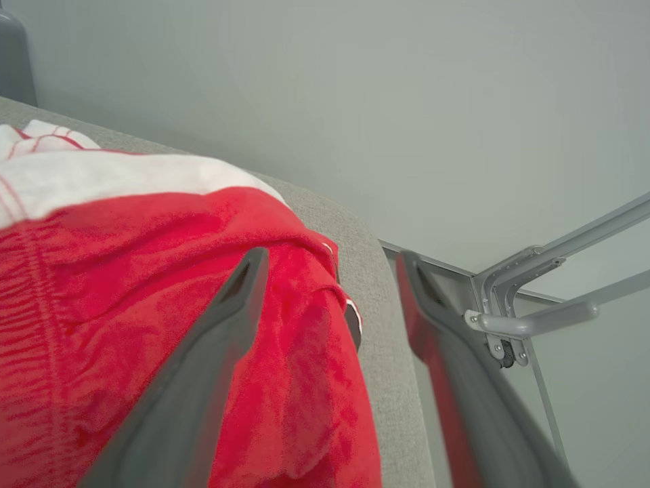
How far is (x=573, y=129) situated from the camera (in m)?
0.516

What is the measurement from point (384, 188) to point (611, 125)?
0.376 metres

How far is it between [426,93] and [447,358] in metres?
0.482

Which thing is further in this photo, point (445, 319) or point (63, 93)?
point (63, 93)

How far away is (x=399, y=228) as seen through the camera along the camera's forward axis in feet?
2.401

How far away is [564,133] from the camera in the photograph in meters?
0.525

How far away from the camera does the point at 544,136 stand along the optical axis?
1.752 feet

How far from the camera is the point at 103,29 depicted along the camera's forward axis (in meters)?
0.379

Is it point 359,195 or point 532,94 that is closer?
point 532,94

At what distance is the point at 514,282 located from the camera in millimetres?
681

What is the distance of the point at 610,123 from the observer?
0.496m

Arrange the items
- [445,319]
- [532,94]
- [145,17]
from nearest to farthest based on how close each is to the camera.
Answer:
[445,319] < [145,17] < [532,94]

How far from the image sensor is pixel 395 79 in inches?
17.71

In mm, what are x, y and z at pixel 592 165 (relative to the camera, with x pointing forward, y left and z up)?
(558, -471, 139)

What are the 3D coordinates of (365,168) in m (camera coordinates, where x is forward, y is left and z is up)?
(0.589, -0.073, 0.136)

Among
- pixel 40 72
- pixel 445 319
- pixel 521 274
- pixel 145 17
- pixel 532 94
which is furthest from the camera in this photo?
pixel 521 274

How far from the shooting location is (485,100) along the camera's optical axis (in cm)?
47.9

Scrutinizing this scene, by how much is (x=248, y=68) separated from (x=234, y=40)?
0.036m

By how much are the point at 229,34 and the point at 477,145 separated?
1.352ft

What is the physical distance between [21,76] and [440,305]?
0.588 meters

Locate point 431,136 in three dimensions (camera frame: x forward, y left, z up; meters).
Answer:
(0.534, -0.174, 0.176)

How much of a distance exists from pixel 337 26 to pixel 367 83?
3.40 inches
